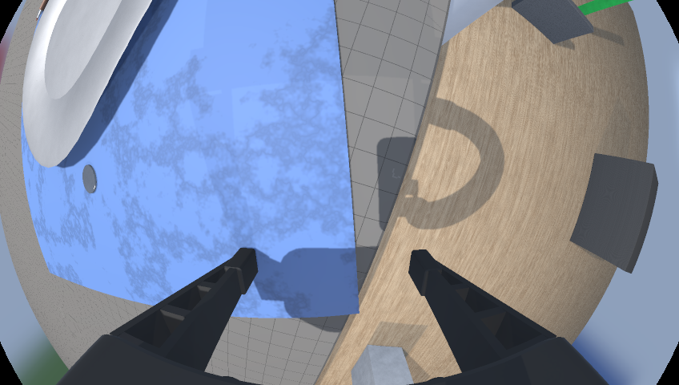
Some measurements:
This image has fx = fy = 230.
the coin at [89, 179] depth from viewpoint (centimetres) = 9.0
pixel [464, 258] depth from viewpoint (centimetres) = 108.1
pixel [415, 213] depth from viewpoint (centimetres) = 100.9
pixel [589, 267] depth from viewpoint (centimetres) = 125.8
